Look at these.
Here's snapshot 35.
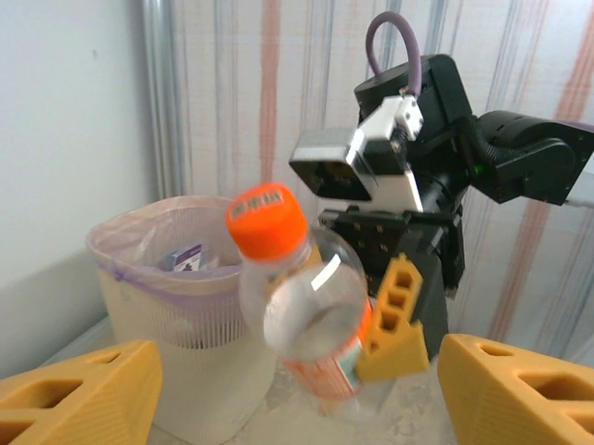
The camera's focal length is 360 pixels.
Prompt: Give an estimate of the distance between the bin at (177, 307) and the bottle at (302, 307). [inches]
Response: 11.4in.

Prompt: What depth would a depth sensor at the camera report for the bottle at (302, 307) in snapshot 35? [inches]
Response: 6.1in.

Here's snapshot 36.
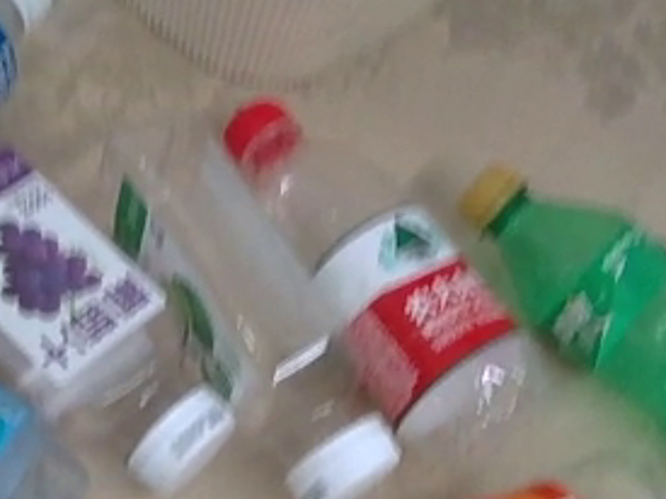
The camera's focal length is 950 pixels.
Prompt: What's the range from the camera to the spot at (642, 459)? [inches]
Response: 16.2in.

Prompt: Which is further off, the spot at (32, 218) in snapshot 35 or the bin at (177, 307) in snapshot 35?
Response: The spot at (32, 218) in snapshot 35.

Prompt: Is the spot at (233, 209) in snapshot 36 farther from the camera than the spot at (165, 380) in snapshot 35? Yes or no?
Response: No.

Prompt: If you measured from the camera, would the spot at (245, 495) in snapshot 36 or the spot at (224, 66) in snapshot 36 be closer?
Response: The spot at (245, 495) in snapshot 36.

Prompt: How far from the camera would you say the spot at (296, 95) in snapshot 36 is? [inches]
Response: 18.6in.

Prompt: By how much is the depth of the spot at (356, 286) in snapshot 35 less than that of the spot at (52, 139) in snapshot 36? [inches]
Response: 9.8in.

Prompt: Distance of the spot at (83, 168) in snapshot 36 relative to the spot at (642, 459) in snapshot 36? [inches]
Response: 10.8in.

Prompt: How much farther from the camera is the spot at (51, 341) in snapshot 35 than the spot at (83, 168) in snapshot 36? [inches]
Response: 12.8in.

